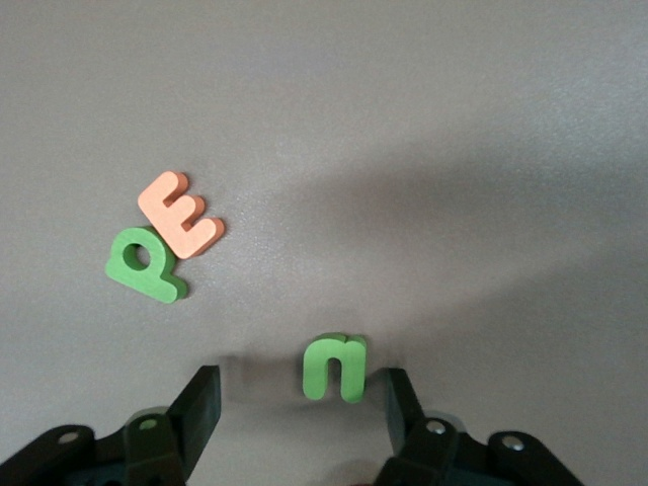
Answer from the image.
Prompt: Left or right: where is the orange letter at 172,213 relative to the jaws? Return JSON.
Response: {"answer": "left"}

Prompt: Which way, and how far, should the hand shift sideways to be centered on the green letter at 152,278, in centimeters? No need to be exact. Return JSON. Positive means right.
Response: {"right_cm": -6}

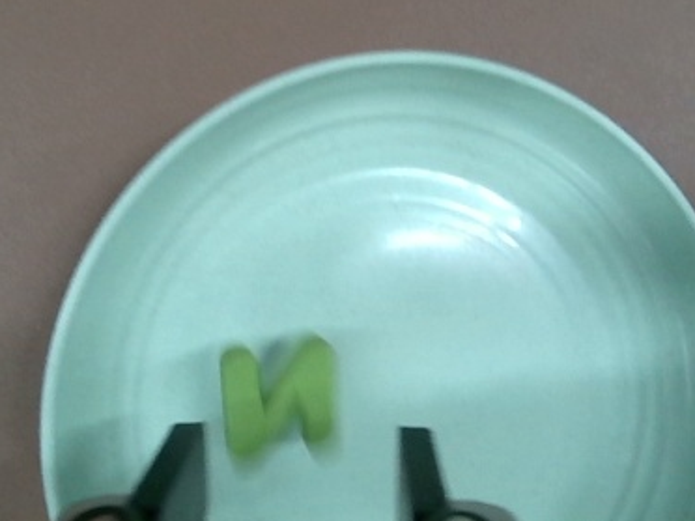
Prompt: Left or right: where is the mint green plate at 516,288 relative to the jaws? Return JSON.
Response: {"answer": "right"}

